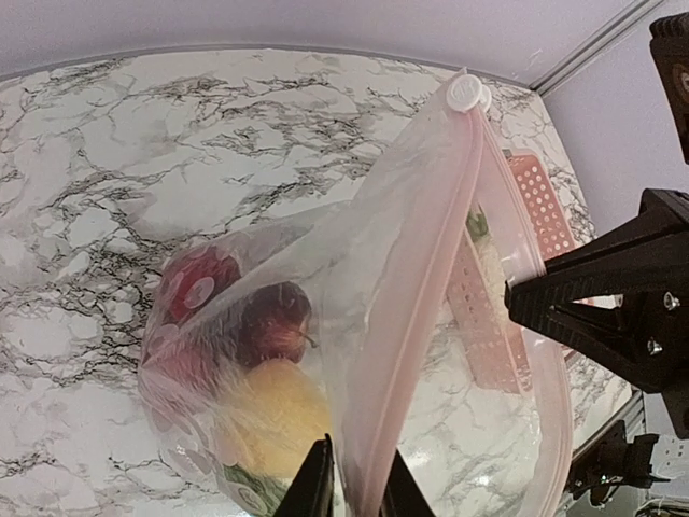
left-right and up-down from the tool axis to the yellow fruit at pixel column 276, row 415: Left: 1.8 inches; down: 2.9 inches.
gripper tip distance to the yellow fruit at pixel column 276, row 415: 4.7 inches.
